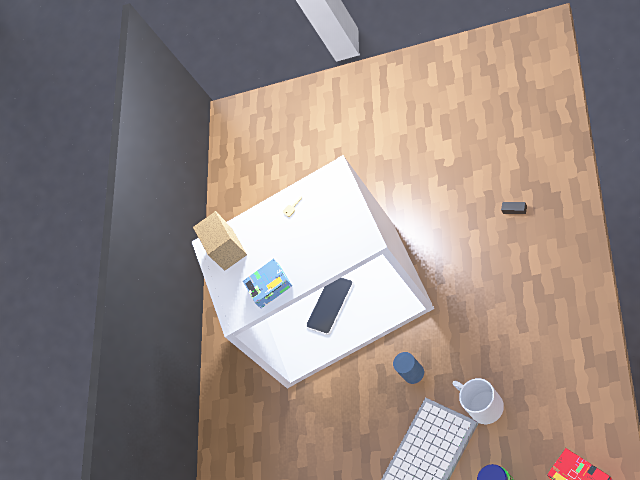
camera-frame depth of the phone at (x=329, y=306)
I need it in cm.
259 cm
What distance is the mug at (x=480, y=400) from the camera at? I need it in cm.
237 cm
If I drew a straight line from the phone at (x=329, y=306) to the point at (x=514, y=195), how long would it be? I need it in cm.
49 cm
